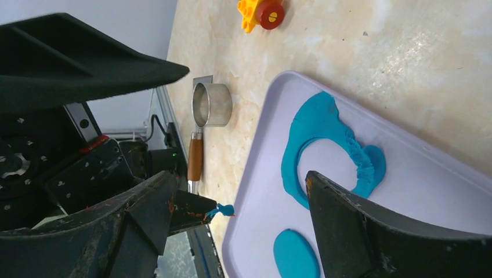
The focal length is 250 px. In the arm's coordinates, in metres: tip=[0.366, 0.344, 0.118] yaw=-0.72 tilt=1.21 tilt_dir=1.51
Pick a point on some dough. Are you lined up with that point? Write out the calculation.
Dough: pixel (317, 124)
Spot straight below the gripper: (343, 164)
Gap right in the picture ≈ -0.025 m
Gap up in the picture ≈ 0.033 m
Picture right, in the arm's axes = (cos(yaw), sin(yaw)) = (cos(-0.72), sin(-0.72)) = (0.752, -0.659)
Picture up, in the arm's axes = (-sin(yaw), cos(yaw)) = (0.659, 0.752)
Move = gap right × picture right + gap up × picture up = -0.025 × (0.752, -0.659) + 0.033 × (0.659, 0.752) = (0.003, 0.041) m
Goal = tip + move = (0.366, 0.344) + (0.003, 0.041) = (0.369, 0.385) m
Length of the move = √(0.003² + 0.041²) = 0.041 m
Lined up (within 0.02 m)? 0.041 ≥ 0.02, so no
